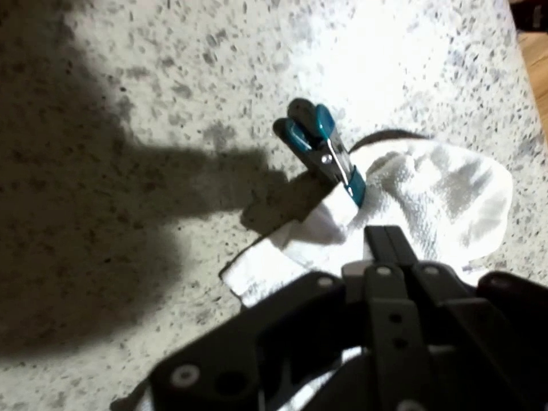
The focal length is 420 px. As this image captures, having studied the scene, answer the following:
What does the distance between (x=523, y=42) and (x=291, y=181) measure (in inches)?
49.94

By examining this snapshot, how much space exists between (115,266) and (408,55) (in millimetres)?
189

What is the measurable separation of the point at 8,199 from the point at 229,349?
0.535ft

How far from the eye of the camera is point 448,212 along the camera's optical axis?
0.697 ft

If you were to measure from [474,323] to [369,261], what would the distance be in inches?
2.00

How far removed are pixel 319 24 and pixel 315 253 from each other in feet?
0.38

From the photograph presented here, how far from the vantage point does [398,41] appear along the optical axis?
8.14 inches

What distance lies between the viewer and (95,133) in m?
0.20

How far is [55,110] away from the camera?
0.635 ft

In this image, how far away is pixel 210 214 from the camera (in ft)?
0.74

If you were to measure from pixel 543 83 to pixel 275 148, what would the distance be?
1.35m

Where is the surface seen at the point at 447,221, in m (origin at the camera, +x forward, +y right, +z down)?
(0.210, 0.090, 0.008)

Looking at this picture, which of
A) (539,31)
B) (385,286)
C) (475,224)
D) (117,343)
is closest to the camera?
(385,286)

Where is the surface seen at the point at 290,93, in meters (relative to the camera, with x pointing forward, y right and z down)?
(0.208, 0.008, -0.056)

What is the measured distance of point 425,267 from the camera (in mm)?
126

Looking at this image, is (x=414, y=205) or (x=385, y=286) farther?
(x=414, y=205)

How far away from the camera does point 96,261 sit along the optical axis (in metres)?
0.23

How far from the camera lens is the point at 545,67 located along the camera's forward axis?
121.2 centimetres

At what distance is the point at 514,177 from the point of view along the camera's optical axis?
0.825ft

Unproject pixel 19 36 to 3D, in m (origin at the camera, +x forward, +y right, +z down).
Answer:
(0.181, -0.104, -0.069)

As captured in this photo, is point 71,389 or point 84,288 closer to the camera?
point 84,288

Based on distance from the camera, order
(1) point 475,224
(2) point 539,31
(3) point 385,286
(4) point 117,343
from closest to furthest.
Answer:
(3) point 385,286 → (1) point 475,224 → (4) point 117,343 → (2) point 539,31

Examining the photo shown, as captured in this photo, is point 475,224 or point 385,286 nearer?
point 385,286
